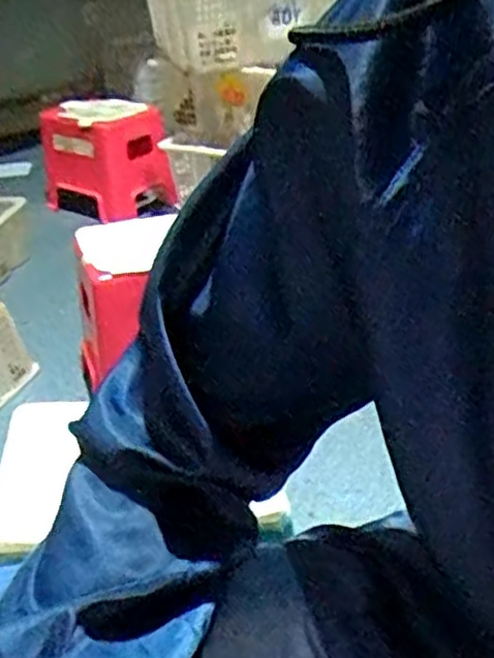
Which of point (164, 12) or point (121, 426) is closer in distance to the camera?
point (121, 426)

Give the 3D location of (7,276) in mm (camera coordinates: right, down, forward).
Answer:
(-602, -131, 1856)

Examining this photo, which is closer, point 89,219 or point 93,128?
point 93,128

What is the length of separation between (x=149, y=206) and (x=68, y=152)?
0.27m

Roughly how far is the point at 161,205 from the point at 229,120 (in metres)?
0.61

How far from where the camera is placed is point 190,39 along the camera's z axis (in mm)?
1582

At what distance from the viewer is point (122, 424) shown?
0.38m

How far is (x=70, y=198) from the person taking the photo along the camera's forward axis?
2.39m

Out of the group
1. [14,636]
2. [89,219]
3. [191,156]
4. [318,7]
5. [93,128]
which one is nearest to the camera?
[14,636]

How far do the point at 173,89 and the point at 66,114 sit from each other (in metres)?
0.55

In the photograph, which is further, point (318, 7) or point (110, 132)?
point (110, 132)

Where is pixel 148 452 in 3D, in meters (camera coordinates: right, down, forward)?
(-0.050, 0.062, 0.366)

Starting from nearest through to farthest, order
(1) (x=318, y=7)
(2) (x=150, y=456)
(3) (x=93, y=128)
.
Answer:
(2) (x=150, y=456) < (1) (x=318, y=7) < (3) (x=93, y=128)

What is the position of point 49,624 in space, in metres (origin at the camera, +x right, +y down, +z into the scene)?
(-0.083, 0.124, 0.298)

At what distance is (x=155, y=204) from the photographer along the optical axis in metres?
2.20

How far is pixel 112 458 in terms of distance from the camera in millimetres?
371

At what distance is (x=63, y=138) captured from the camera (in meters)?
2.07

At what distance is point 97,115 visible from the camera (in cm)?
213.6

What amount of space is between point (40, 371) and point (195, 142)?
0.67 meters

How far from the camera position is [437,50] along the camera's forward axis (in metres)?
0.24

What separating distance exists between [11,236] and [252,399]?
5.478ft

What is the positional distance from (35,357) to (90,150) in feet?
2.75

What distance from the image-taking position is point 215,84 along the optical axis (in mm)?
1617
